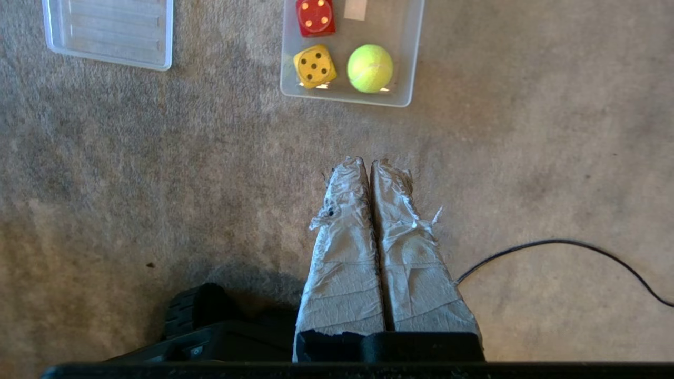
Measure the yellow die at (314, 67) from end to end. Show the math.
Real span ≈ 5.2 cm
Edge pixels: (307, 49), (321, 84)
Span in the image = sqrt((321 - 307)^2 + (84 - 49)^2) = 38 px
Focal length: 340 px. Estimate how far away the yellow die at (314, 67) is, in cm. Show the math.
Depth = focal length * real span / span in the image = 340 * 5.2 / 38 = 46.5 cm
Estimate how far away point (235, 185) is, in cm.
59.3
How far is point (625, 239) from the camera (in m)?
0.620
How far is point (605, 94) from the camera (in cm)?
54.1
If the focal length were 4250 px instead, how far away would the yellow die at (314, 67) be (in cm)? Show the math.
Depth = focal length * real span / span in the image = 4250 * 5.2 / 38 = 581.6 cm
